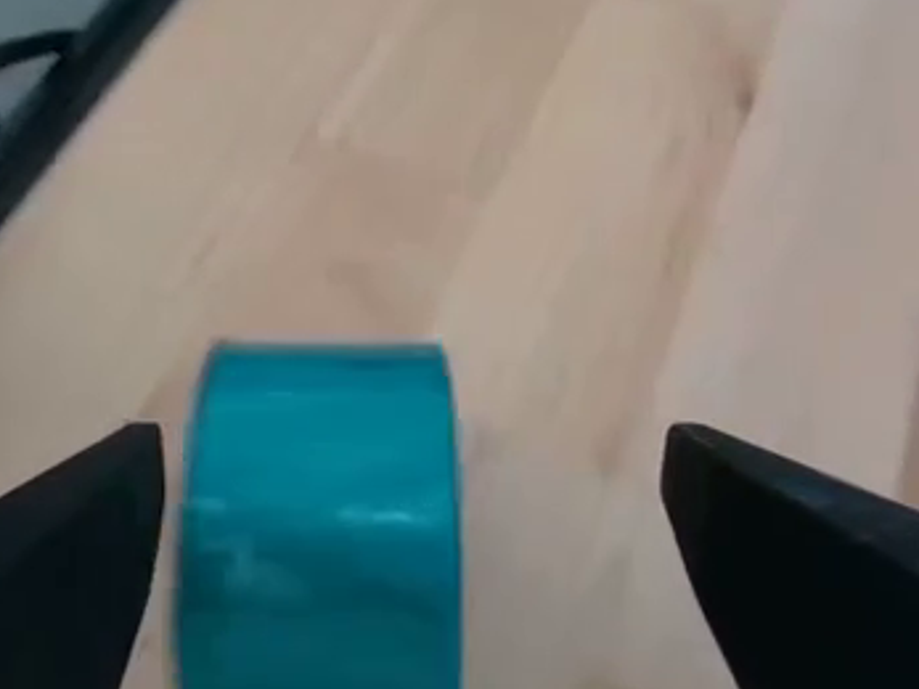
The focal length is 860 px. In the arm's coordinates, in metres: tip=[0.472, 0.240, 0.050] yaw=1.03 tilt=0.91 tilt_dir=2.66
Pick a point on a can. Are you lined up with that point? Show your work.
Can: pixel (321, 541)
Going straight down, the gripper lands at: (431, 460)
Error right in the picture: about -0.014 m
Error up in the picture: about -0.011 m
Picture right, in the arm's axes = (cos(yaw), sin(yaw)) = (cos(1.03), sin(1.03)) = (0.515, 0.857)
Picture up, in the arm's axes = (-sin(yaw), cos(yaw)) = (-0.857, 0.515)
Move = error right * picture right + error up * picture up = -0.014 * (0.515, 0.857) + (-0.011) * (-0.857, 0.515) = (0.002, -0.018) m
Goal = tip + move = (0.472, 0.240) + (0.002, -0.018) = (0.474, 0.222) m
Length of the move = sqrt(0.002^2 + (-0.018)^2) = 0.018 m
Lined up (within 0.02 m)? 0.018 < 0.02, so yes
